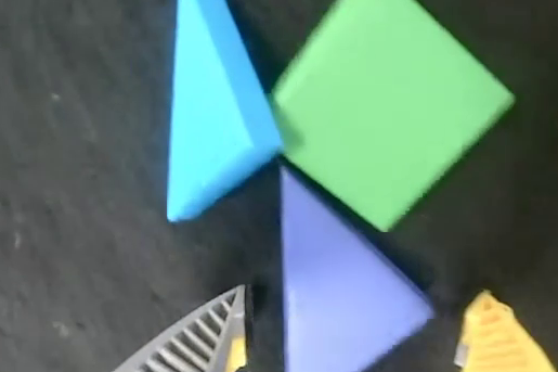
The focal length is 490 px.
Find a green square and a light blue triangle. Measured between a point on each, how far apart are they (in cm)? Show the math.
Green square: pixel (391, 95), depth: about 9.3 cm
Light blue triangle: pixel (207, 114), depth: about 9.1 cm
Offset across the image: about 3.5 cm
Depth offset = 9.3 - 9.1 = 0.2 cm
Straight-line distance = sqrt(offset across the image^2 + depth offset^2) = sqrt(3.5^2 + 0.2^2) = 3.5 cm
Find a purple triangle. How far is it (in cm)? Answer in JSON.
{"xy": [337, 309], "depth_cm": 11.2}
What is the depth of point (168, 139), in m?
0.107
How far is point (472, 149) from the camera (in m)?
0.106
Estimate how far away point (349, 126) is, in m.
0.095
